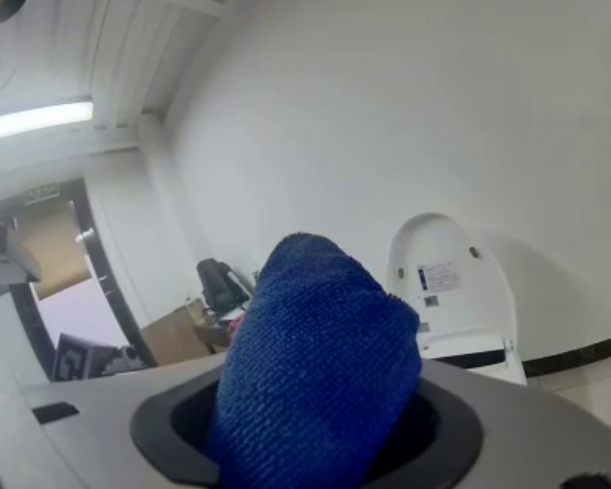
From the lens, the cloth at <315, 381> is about 0.064 m away.
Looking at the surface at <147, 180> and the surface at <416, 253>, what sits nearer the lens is the surface at <416, 253>.
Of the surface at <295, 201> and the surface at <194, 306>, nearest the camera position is the surface at <295, 201>.
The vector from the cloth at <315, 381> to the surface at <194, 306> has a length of 1.854 m.
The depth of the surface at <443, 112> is 0.646 m.
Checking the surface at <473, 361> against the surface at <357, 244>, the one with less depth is the surface at <473, 361>.
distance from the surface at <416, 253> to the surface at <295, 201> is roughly 0.682 m
